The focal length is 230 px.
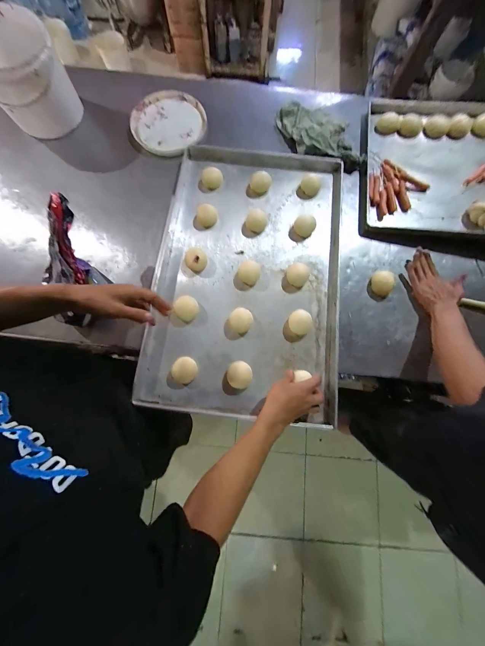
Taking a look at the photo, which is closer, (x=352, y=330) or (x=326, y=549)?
(x=352, y=330)

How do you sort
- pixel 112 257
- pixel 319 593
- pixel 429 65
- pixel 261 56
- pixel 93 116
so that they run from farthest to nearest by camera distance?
pixel 261 56, pixel 429 65, pixel 319 593, pixel 93 116, pixel 112 257

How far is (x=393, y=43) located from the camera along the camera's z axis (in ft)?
4.998

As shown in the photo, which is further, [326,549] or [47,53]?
[326,549]

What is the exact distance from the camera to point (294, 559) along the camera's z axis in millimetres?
1136

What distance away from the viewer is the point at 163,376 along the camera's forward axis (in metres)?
0.524

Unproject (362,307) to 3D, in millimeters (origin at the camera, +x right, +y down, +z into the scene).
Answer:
(308, -41, 581)

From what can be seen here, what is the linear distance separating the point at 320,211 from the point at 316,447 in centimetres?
117.6

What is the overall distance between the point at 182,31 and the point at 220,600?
3.486 meters

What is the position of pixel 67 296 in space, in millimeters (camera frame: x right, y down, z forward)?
(-260, -39, 336)

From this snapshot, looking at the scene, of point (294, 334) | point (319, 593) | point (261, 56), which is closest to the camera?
point (294, 334)

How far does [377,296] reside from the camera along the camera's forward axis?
59.0cm

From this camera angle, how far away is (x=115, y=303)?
1.194ft

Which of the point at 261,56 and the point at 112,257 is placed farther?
the point at 261,56

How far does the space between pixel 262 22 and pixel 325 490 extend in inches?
124.29

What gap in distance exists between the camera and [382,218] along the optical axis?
634 mm

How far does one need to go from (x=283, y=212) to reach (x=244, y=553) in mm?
1561

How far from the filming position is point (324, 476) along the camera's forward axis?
56.45 inches

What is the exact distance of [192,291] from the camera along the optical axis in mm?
574

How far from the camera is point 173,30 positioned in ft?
5.371

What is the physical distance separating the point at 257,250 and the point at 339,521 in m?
1.508

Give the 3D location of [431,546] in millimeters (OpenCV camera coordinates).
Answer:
(962, 1141, 1153)

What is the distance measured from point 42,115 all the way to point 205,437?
137.3cm
